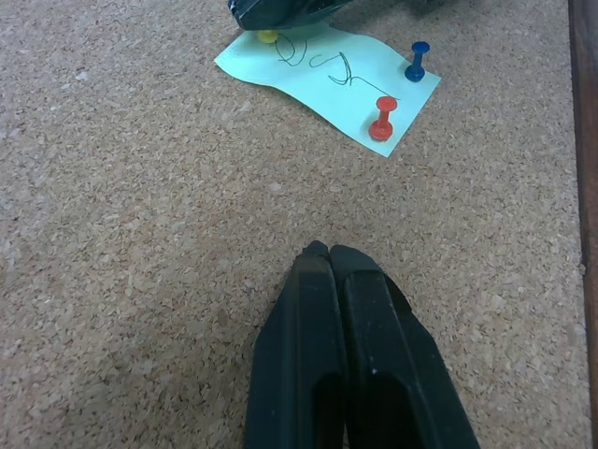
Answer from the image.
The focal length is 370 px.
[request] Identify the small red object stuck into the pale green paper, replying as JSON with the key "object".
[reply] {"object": "pushpin"}
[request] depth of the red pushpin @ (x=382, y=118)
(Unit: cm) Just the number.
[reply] 12
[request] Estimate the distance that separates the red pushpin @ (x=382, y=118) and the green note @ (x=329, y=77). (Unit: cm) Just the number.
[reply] 3
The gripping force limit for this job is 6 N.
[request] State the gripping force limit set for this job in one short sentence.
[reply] The gripping force limit is 6 N.
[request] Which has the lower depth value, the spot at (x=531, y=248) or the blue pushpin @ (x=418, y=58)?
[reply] spot at (x=531, y=248)
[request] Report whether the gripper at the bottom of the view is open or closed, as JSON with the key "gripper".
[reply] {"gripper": "closed"}
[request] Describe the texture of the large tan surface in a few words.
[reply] Speckled, grainy cork
